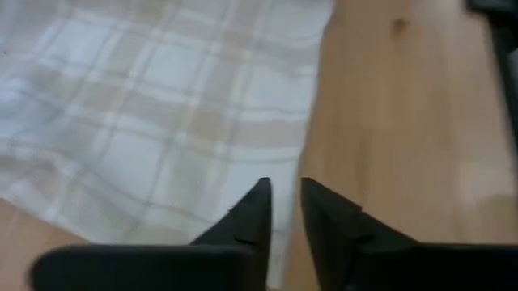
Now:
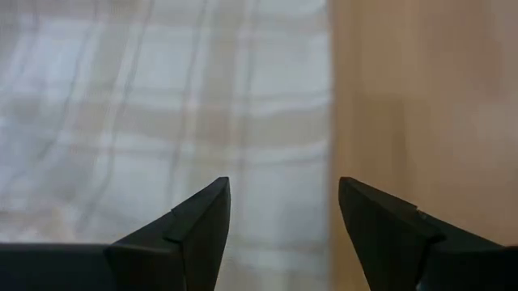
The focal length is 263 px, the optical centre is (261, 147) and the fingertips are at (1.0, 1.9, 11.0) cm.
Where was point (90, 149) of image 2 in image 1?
[94, 123]
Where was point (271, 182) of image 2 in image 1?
[248, 175]
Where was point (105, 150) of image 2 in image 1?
[108, 127]
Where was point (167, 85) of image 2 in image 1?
[173, 83]
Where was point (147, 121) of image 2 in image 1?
[150, 110]
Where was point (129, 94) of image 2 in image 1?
[139, 84]
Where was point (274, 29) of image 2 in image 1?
[273, 55]
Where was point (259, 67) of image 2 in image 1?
[254, 82]
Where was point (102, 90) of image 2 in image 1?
[116, 77]
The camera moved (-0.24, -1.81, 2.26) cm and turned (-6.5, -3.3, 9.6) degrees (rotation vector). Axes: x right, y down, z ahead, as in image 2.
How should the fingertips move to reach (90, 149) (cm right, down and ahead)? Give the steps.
Match in image 1: (94, 123)
Lens distortion: small
Corrected for the turn = (94, 123) rotated by (6.5, 3.3, -9.6) degrees = (109, 120)
Disparity in y = 120 - 149 = -29 px
Pixels from centre = 120 - 147 = -27 px
Depth = (focal length × move down - pixels from centre × move ahead) / disparity = (263 × (-1.81) - (-27) × 2.26) / (-29) = (-476.03 - (-61.02)) / (-29) = -415.01 / (-29) = 14.3 cm
Right of the camera = (x - centre x) × depth / focal length = (90 - 261) × 14.3 / 263 = -9.3 cm
Down from the camera = (y - centre y) × depth / focal length = (149 - 147) × 14.3 / 263 = 0.1 cm
From the fingertips = (right, down, depth) - fingertips = (-9.3, 0.1, 14.3) - (1.0, 1.9, 11.0) = (-10.3, -1.8, 3.3) cm
Would the fingertips close on that exact spot? no
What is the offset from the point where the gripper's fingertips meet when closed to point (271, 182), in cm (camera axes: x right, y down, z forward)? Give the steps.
Match in image 1: (248, 175)
Lens distortion: small
Corrected for the turn = (248, 175) rotated by (6.5, 3.3, -9.6) degrees = (265, 146)
Disparity in y = 146 - 182 = -36 px
Pixels from centre = 146 - 147 = -1 px
Depth = (focal length × move down - pixels from centre × move ahead) / disparity = (263 × (-1.81) - (-1) × 2.26) / (-36) = (-476.03 - (-2.26)) / (-36) = -473.77 / (-36) = 13.2 cm
Right of the camera = (x - centre x) × depth / focal length = (271 - 261) × 13.2 / 263 = 0.5 cm
Down from the camera = (y - centre y) × depth / focal length = (182 - 147) × 13.2 / 263 = 1.8 cm
From the fingertips = (right, down, depth) - fingertips = (0.5, 1.8, 13.2) - (1.0, 1.9, 11.0) = (-0.5, -0.1, 2.2) cm
Would the fingertips close on that exact spot? no
